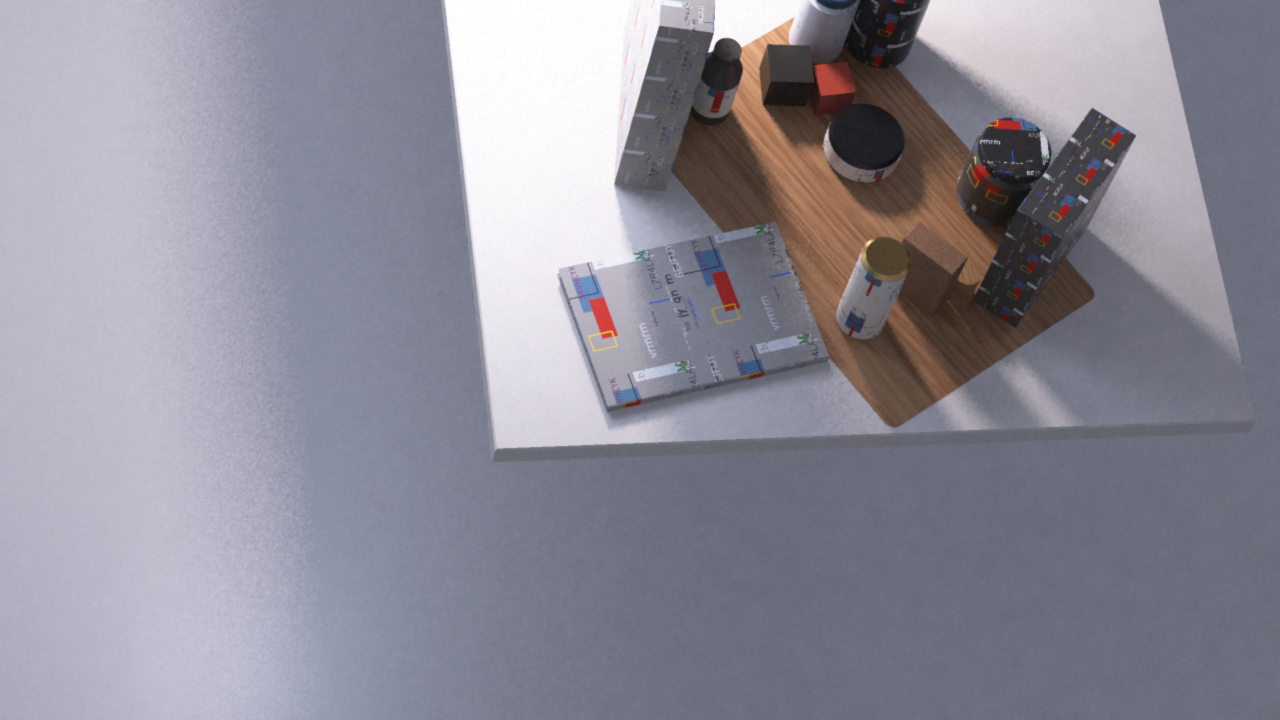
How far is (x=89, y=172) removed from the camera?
171.23 inches

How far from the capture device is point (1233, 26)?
187.15 inches

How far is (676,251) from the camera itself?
138.76 inches

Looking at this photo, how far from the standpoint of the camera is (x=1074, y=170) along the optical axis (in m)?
3.43

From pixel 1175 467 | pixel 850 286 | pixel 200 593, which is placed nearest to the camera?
pixel 850 286

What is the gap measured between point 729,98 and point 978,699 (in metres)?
0.99

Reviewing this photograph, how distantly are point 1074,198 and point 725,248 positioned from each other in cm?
37.9

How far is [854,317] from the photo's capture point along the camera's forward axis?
348.4 centimetres

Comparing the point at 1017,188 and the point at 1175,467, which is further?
the point at 1175,467

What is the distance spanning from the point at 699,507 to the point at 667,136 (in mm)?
886

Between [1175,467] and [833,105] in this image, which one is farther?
[1175,467]

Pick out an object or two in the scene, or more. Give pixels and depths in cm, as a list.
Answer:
- book [692,316]: 348.9 cm
- cube [786,75]: 360.9 cm

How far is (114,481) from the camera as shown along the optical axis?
13.596ft

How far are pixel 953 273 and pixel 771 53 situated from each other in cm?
34.1

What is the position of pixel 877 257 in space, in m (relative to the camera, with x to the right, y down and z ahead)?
(0.244, -0.105, 3.414)

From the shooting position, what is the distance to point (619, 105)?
3.61 meters

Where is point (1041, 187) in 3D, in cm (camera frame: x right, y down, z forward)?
(41.3, -17.8, 341.6)

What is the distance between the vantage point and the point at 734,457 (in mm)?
4296
